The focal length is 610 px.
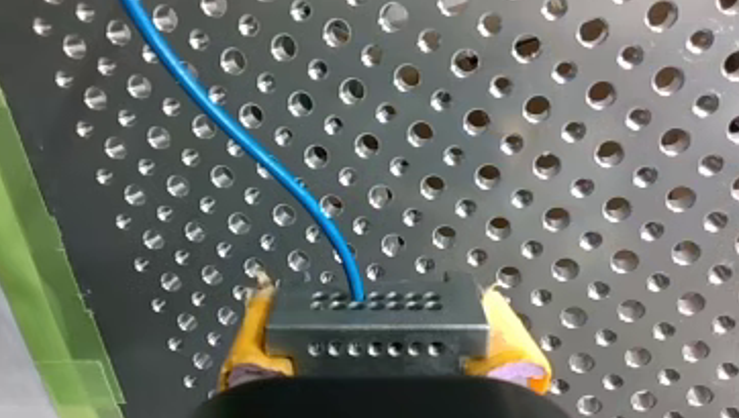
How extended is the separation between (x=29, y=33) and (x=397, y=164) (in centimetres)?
14.8

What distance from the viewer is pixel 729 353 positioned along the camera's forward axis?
0.225m

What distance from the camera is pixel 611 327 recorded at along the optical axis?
0.230m

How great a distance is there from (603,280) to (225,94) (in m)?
0.155

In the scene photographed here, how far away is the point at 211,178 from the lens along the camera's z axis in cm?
24.1

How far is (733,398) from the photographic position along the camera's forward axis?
230 mm

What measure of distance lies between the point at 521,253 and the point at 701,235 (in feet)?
0.196

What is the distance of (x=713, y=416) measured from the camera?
0.235 m

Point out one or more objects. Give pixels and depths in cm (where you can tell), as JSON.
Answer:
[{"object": "thin blue cable", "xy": [239, 133]}, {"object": "perforated metal table", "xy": [593, 172], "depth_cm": 21.1}, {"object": "green tape strip", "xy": [3, 182], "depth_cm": 26.2}]

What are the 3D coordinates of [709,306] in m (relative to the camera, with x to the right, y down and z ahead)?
(0.121, 0.035, 0.220)

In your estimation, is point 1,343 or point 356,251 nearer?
point 356,251

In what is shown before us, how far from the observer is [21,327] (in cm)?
29.1

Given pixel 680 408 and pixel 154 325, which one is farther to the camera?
pixel 154 325

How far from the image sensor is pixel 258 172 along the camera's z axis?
0.777 ft

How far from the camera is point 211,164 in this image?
0.239 m

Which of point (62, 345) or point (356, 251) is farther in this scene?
point (62, 345)

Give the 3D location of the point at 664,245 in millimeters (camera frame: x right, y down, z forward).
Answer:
(103, 13, 215)

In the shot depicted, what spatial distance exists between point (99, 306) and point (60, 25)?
0.398 ft
